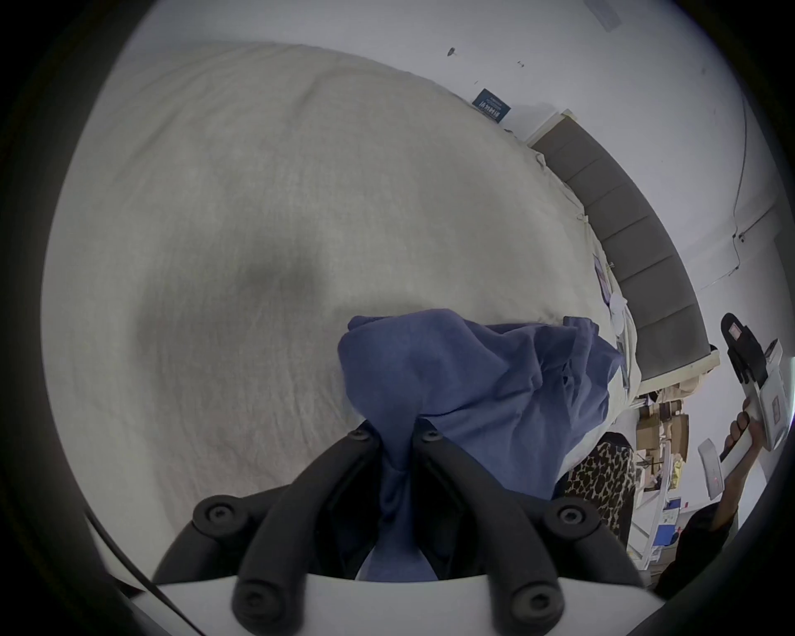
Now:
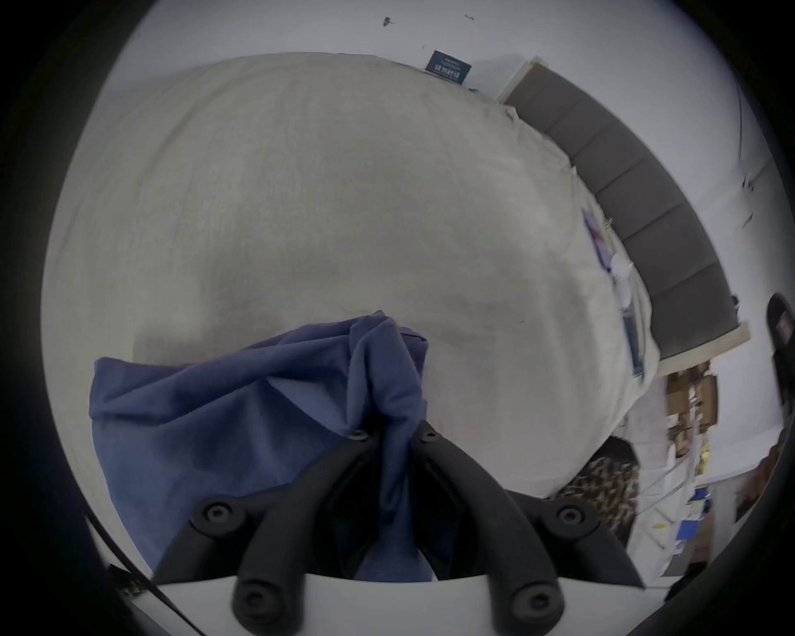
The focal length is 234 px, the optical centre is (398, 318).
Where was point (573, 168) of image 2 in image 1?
[585, 216]
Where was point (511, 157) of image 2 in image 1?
[549, 204]
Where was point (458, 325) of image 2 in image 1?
[545, 321]
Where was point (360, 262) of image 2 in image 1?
[500, 267]
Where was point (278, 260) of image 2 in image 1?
[459, 249]
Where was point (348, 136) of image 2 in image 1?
[464, 164]
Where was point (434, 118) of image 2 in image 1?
[502, 161]
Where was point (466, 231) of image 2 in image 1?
[539, 260]
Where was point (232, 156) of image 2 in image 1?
[391, 145]
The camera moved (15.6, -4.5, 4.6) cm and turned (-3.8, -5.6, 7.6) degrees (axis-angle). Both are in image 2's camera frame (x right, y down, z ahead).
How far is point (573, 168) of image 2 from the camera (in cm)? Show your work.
In image 1: (585, 216)
Lens distortion: too large to triangulate
Estimated depth ~ 48.7 cm
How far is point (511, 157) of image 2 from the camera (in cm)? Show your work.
In image 1: (549, 204)
Lens distortion: too large to triangulate
Estimated depth ~ 36.7 cm
